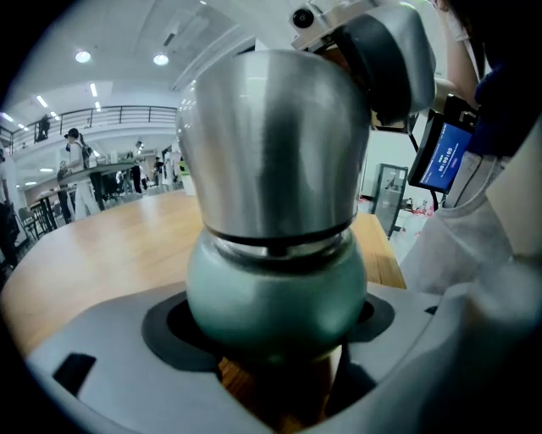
<question>Point to the cup.</question>
<answer>(x=275, y=288)</answer>
<question>How far is the spot at pixel (x=343, y=302) located from the spot at pixel (x=201, y=226)? Use cm.</question>
<answer>It comes to 27.5 centimetres.</answer>
